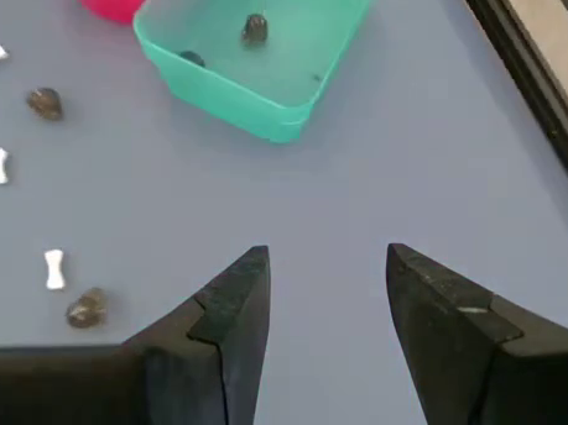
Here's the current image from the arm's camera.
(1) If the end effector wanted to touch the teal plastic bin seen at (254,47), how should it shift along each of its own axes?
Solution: Left 3.8 cm; up 6.0 cm; forward 25.4 cm.
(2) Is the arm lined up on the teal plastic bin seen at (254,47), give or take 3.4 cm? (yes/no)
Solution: No.
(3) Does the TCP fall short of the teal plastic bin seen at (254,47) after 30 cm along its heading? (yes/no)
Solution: No.
